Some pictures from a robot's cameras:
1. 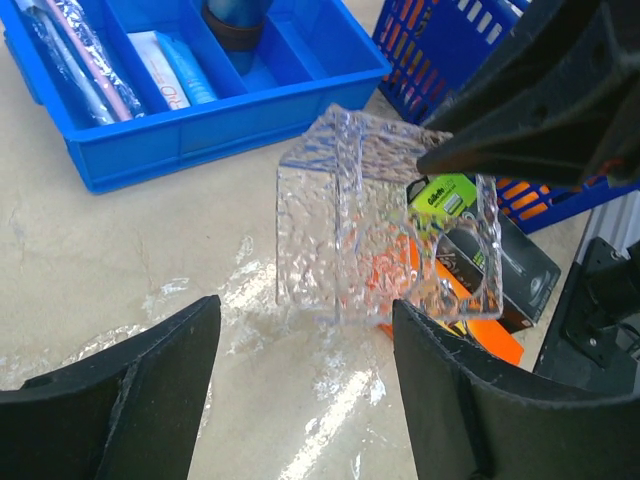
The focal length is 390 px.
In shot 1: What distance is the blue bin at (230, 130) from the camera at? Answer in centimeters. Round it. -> About 39 centimetres.
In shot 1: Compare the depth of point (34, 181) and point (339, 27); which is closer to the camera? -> Point (34, 181).
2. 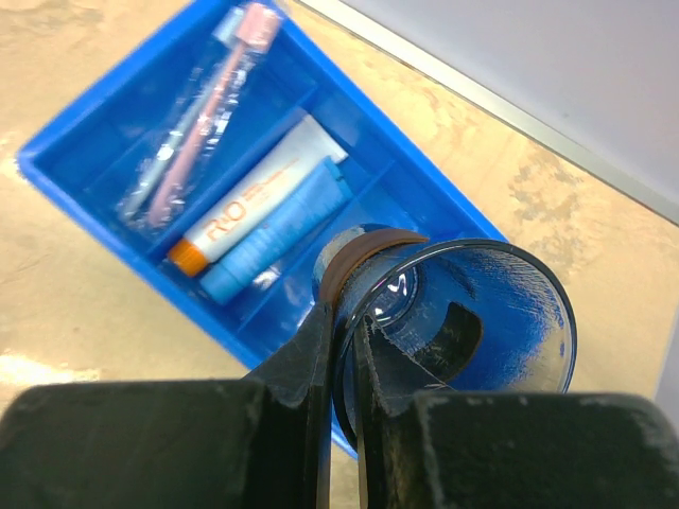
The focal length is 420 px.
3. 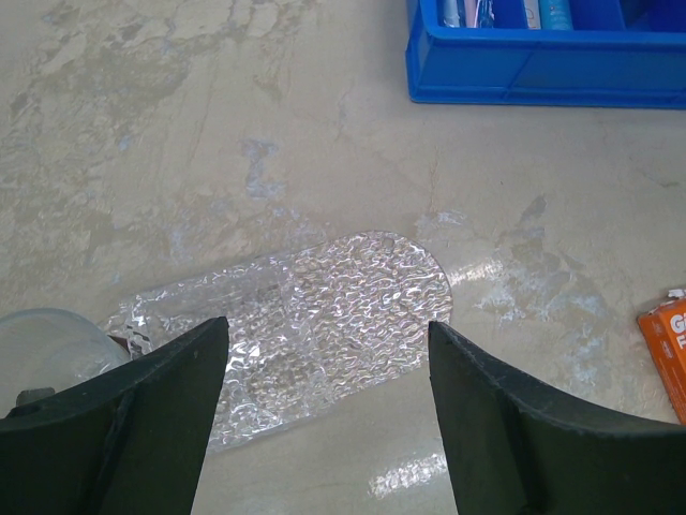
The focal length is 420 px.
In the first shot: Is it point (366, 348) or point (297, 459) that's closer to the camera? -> Point (297, 459).
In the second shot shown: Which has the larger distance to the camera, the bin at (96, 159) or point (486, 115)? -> Point (486, 115).
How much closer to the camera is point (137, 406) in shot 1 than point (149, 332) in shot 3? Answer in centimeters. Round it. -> 23 centimetres.
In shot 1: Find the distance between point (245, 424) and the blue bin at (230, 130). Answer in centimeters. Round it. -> About 27 centimetres.
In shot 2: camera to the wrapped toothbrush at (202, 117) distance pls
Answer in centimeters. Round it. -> About 30 centimetres.
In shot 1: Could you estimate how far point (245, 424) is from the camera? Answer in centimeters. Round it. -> About 32 centimetres.
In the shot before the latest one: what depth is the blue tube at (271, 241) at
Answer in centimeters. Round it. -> About 34 centimetres.
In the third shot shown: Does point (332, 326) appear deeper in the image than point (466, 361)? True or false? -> True.
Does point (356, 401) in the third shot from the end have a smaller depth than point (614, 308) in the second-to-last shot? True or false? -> True.
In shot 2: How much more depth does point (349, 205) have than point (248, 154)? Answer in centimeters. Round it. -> About 6 centimetres.
